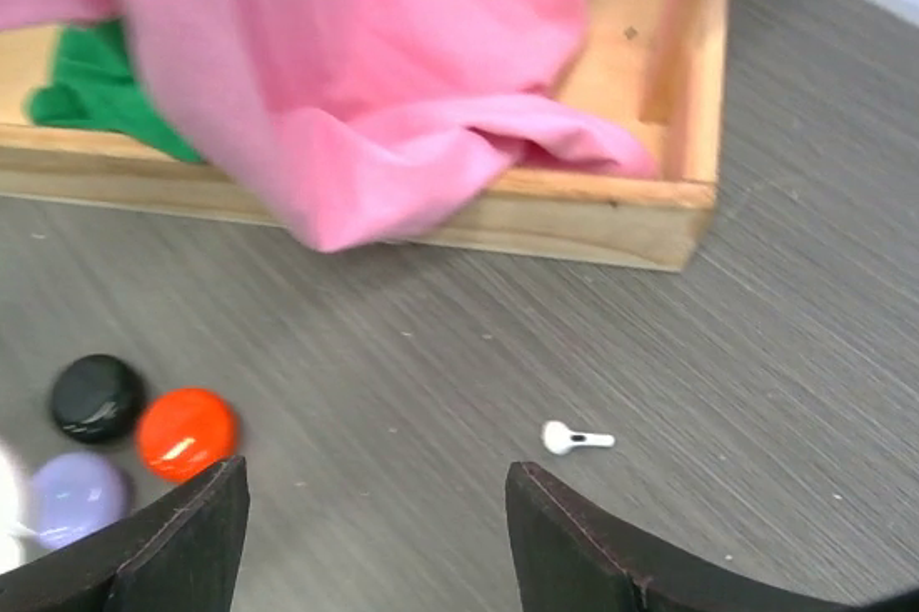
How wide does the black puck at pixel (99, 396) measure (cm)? approximately 5cm
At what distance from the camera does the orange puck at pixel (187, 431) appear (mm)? approximately 320mm
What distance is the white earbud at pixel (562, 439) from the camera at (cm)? approximately 31cm
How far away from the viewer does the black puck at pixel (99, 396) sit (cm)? approximately 33cm
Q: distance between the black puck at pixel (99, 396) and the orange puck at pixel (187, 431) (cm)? approximately 5cm
